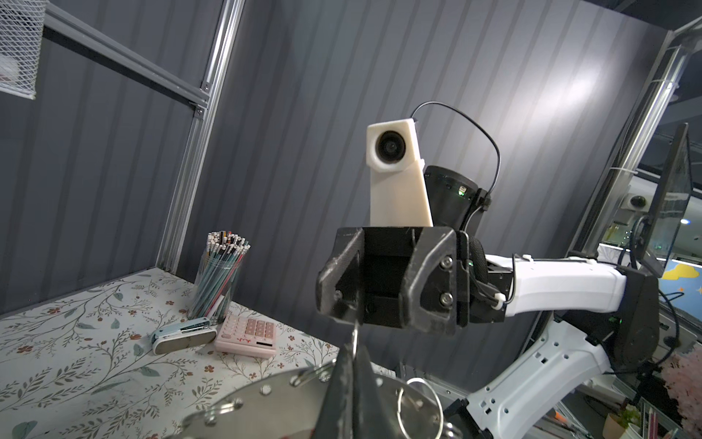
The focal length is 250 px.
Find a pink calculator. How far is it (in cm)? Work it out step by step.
Position in the image: (247, 336)
Opposite edges: (218, 331), (275, 340)
Size in pixels = √((275 − 218)² + (340 − 331)²) = 58 px
Real size ≈ 11.8 cm
Distance from the camera = focal length × real size / size in pixels = 250 × 11.8 / 58 = 50.9 cm
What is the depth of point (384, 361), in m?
0.698
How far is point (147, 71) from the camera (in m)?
0.497
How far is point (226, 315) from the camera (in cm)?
59.3
